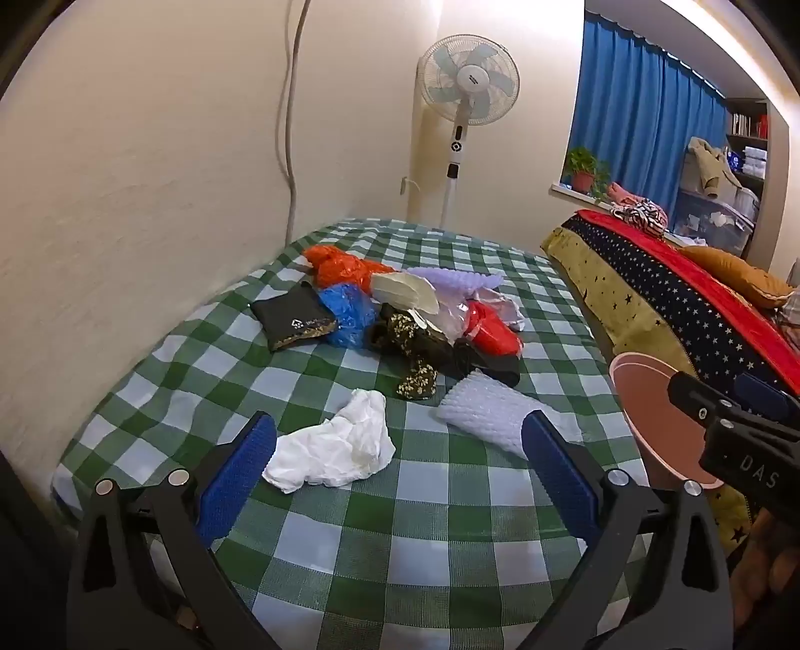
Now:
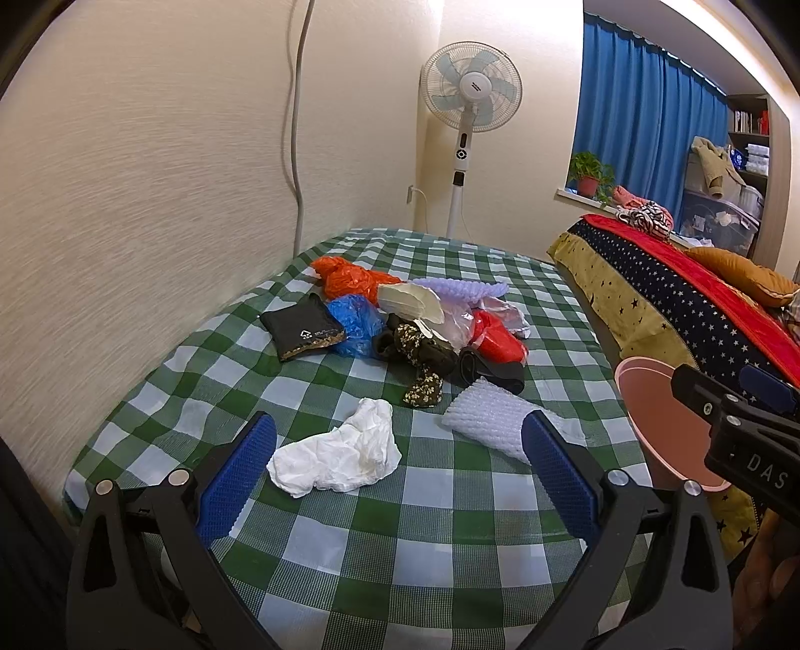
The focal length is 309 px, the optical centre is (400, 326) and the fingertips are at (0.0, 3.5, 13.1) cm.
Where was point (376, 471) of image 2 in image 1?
[370, 465]
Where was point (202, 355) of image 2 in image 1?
[191, 345]
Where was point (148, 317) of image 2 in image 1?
[137, 306]
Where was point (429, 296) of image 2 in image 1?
[423, 286]
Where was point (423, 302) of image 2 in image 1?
[417, 292]
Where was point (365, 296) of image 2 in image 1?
[358, 285]
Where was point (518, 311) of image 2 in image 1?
[513, 303]
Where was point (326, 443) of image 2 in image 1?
[318, 436]
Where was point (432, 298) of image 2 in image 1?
[427, 288]
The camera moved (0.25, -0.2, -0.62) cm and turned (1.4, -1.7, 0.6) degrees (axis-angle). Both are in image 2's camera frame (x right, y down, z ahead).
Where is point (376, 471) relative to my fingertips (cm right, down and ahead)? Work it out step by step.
Match in image 1: (370, 465)
Lens distortion: small
Without the rotation = (370, 465) rotated by (-1.4, 1.7, -0.6) degrees = (380, 474)
Disparity in x = 380 - 376 = 4 px, too small to triangulate
Estimated depth ≈ 17.9 cm
Right of the camera ≈ -1.5 cm
Down from the camera ≈ 9.1 cm
Offset = (right, down, depth) - fingertips = (-1.5, 9.1, 17.9) - (0.0, 3.5, 13.1) = (-1.5, 5.6, 4.8) cm
Is that point where the fingertips would close? no
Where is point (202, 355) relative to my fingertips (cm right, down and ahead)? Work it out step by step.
Match in image 1: (191, 345)
Lens distortion: too large to triangulate
Estimated depth ≈ 24.1 cm
Right of the camera ≈ -18.2 cm
Down from the camera ≈ 2.6 cm
Offset = (right, down, depth) - fingertips = (-18.2, 2.6, 24.1) - (0.0, 3.5, 13.1) = (-18.2, -0.9, 11.0) cm
Is that point where the fingertips would close? no
